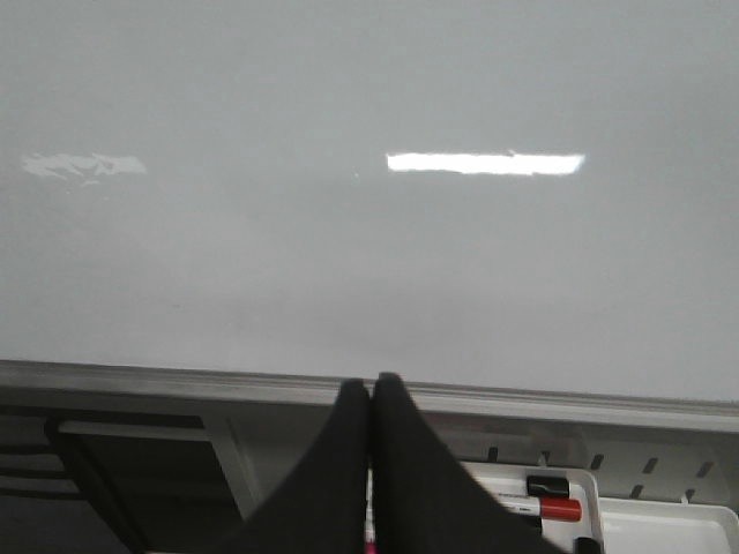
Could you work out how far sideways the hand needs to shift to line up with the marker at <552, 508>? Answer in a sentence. To be in line with the marker at <552, 508>, the fingertips should slide 139mm right.
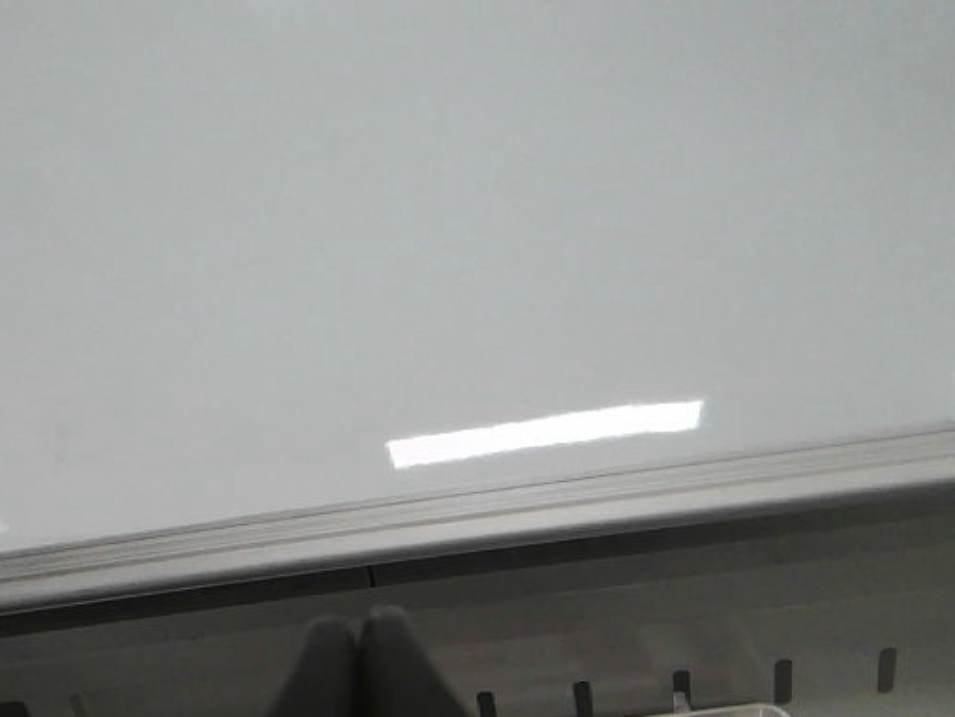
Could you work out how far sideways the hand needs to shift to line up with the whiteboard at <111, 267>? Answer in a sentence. To be in line with the whiteboard at <111, 267>, the fingertips should slide 85mm left.
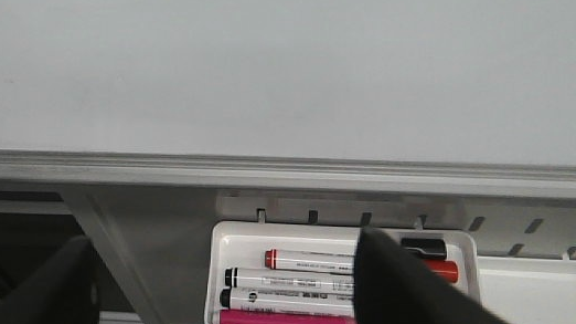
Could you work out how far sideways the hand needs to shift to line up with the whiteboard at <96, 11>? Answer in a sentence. To be in line with the whiteboard at <96, 11>, the fingertips should slide 66mm left.
